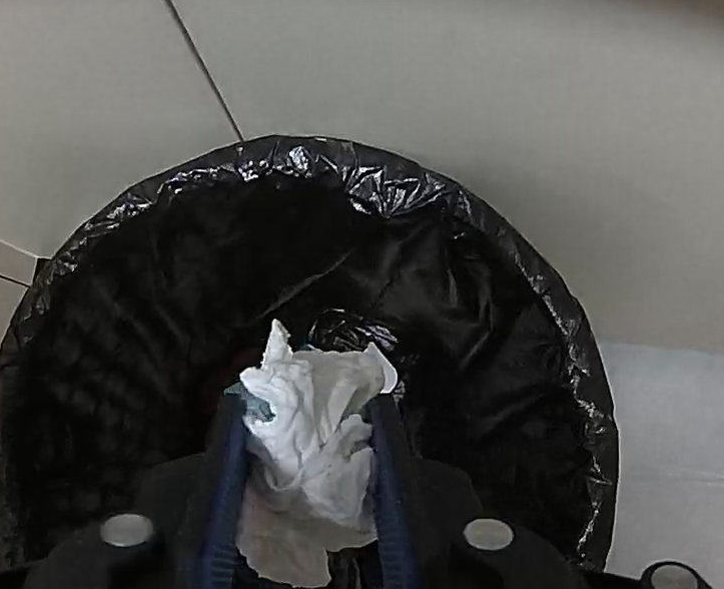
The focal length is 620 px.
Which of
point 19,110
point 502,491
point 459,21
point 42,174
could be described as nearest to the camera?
point 459,21

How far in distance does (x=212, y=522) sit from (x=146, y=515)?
0.010m

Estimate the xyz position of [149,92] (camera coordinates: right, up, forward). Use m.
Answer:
(-0.088, 0.084, 0.238)

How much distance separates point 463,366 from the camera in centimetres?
37.1

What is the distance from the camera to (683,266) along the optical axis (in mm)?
356

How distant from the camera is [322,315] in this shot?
448 millimetres

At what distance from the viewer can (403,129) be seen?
0.240m

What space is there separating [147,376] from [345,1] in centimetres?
26.2

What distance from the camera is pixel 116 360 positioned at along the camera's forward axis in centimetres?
31.4

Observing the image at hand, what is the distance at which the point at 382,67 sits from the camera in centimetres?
19.6

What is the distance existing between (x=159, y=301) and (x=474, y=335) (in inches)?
6.76

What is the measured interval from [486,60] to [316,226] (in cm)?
13.9

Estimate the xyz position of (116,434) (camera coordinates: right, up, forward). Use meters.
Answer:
(-0.138, -0.081, 0.327)

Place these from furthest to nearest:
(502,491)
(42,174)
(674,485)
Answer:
(674,485) → (42,174) → (502,491)

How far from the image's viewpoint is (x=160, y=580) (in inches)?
2.74

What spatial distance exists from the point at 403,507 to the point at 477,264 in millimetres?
200

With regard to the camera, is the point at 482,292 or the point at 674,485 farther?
the point at 674,485

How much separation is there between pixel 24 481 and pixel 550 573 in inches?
10.30

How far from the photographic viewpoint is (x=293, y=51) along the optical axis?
0.192 meters

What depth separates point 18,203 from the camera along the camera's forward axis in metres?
0.479

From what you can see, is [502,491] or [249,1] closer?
[249,1]

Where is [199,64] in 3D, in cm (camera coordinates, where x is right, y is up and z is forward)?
(-5.9, 8.4, 21.1)

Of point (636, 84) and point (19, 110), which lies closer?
point (636, 84)
